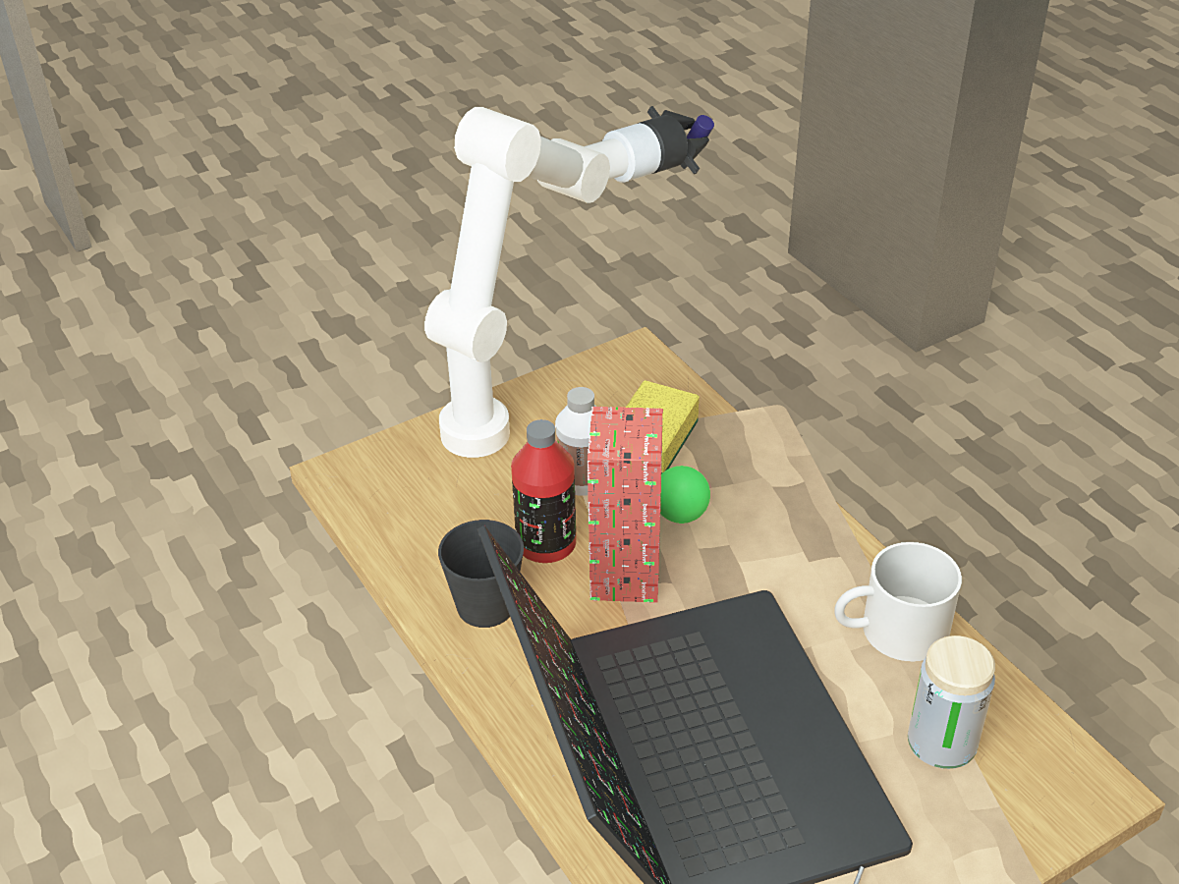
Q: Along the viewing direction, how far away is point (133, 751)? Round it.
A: Approximately 2.3 m.
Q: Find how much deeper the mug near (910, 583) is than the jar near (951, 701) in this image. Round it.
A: Approximately 0.2 m.
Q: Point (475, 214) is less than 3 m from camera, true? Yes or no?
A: Yes.
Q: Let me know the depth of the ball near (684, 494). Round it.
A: Approximately 1.6 m.
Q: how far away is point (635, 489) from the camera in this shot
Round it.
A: Approximately 1.5 m.
